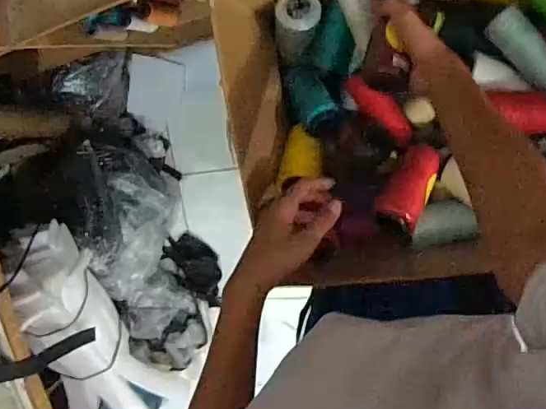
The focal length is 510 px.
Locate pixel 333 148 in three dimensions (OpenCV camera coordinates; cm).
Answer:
(8.0, -7.5, 67.5)

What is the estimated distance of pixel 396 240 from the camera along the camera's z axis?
22.43 inches

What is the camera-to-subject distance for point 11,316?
0.93m

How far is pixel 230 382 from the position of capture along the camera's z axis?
1.436 ft

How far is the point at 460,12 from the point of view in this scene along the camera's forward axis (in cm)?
55.9

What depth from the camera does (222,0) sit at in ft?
1.71

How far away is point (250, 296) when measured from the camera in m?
0.46

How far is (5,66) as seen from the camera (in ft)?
3.72

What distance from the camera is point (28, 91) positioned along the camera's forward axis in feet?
4.04

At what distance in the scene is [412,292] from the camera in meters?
0.55
